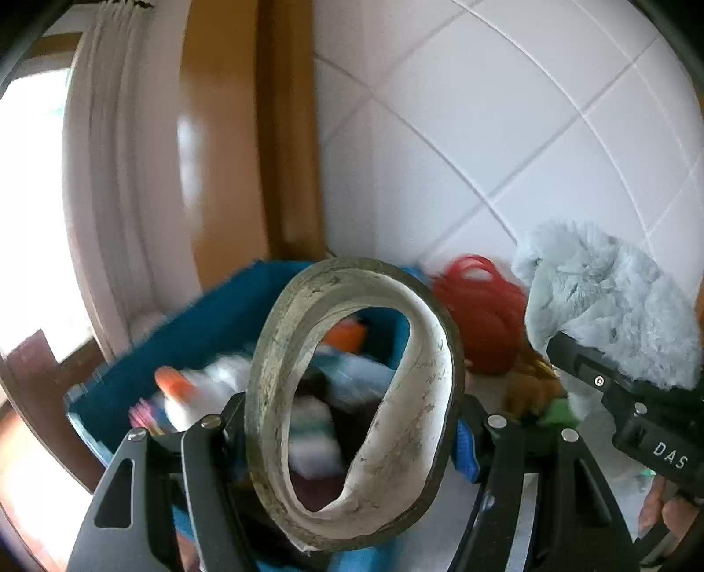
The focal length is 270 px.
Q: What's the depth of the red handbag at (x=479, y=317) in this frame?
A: Maybe 22.9 in.
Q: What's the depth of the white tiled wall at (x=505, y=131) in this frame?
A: Maybe 19.9 in.
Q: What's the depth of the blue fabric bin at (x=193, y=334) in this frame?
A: Maybe 16.7 in.
